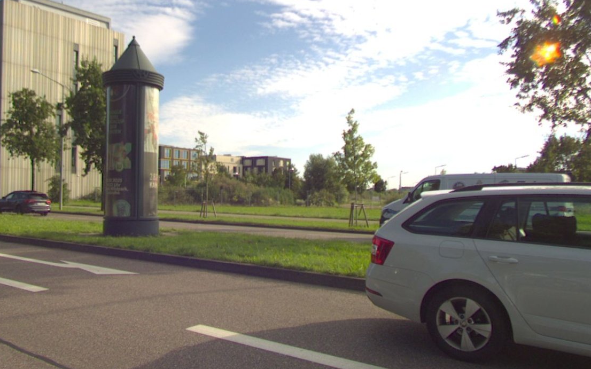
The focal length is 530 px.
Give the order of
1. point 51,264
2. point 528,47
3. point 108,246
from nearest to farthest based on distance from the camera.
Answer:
point 51,264
point 108,246
point 528,47

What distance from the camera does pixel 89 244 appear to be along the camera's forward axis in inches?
457

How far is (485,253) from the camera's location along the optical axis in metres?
4.63

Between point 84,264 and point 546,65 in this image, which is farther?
point 546,65

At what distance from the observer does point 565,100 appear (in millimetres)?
22007

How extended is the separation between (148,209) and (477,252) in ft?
34.7

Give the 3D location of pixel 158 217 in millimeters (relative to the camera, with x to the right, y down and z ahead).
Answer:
(-3757, 880, 14207)

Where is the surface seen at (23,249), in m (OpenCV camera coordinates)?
(-6.60, 1.55, 12.16)

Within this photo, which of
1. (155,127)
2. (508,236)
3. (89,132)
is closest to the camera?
(508,236)

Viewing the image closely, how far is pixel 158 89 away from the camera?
1405cm

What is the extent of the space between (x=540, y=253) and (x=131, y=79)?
11388 millimetres

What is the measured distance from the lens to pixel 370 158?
25.0 metres

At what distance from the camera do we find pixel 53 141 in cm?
4013

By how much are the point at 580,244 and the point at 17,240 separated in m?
12.9

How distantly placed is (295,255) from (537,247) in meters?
5.31

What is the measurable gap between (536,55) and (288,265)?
17.4m

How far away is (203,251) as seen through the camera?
10.4 meters

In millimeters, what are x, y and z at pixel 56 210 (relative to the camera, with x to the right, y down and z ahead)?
(-13682, 1454, 28994)

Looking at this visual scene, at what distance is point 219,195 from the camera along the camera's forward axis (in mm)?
68754

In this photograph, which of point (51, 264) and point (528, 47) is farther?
point (528, 47)

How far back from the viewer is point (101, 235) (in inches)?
557

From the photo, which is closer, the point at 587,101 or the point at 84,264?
the point at 84,264

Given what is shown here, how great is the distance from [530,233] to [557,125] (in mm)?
20804
